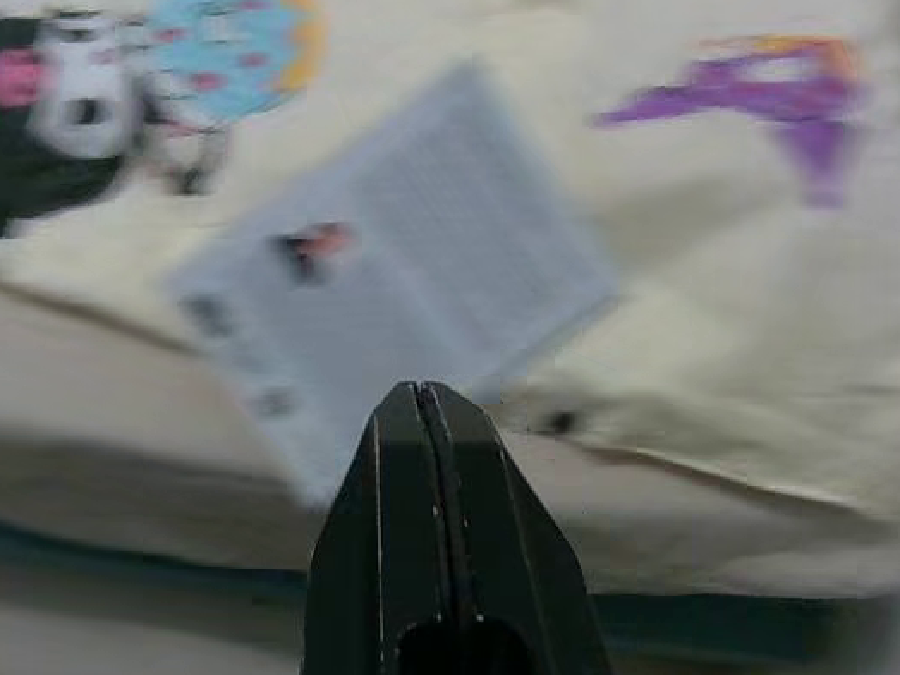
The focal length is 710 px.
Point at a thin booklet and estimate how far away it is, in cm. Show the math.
Pixel: (428, 256)
Endpoints: (235, 390), (552, 180)
Apparent size = sqrt((552 - 235)^2 + (390 - 180)^2) = 380 px
Actual size: about 19.9 cm
Depth = focal length * actual size / apparent size = 710 * 19.9 / 380 = 37.2 cm
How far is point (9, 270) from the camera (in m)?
0.417
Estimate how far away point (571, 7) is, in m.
0.455
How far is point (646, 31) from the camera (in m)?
0.434
